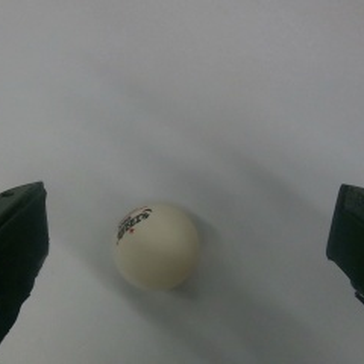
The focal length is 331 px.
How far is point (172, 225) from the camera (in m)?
0.141
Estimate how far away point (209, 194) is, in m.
0.184
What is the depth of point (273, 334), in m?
0.160
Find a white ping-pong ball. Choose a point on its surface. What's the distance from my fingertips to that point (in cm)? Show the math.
Where the fingertips would meet: pixel (180, 200), depth: about 11.2 cm
White ping-pong ball: pixel (155, 245), depth: about 13.8 cm
Ahead = object depth - fingertip depth = 13.8 - 11.2 = 2.6 cm
Right of the fingertips: about -0.8 cm
Down from the fingertips: about 2.0 cm
Distance = sqrt(ahead^2 + right^2 + down^2) = sqrt(2.6^2 + (-0.8)^2 + 2.0^2) = 3.4 cm
